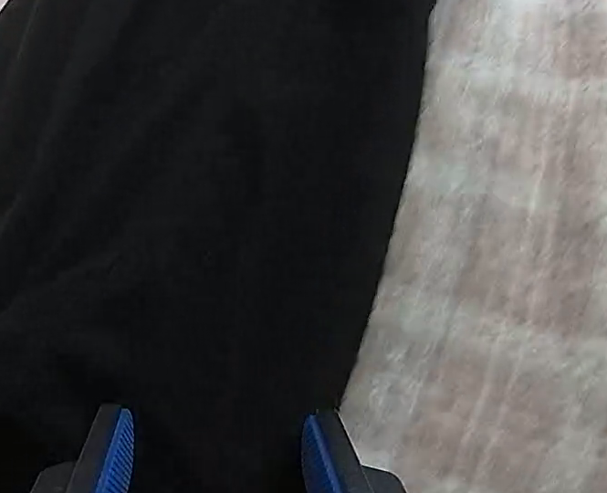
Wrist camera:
The real-world distance between the spot at (385, 173) and the spot at (147, 233) is approximately 0.064 m.
Straight-line distance, the spot at (36, 139) to the spot at (308, 321): 0.112 m.
When the spot at (351, 480) and the spot at (422, 250) are compared by camera distance, the farther is the spot at (422, 250).
The image puts the spot at (385, 173) at a depth of 0.144 m.
From where the picture was taken, the spot at (36, 139) is about 0.172 m away.
As the crow flies, the spot at (422, 250) to the spot at (331, 261) is 0.024 m.
The depth of the spot at (331, 261) is 0.138 m.
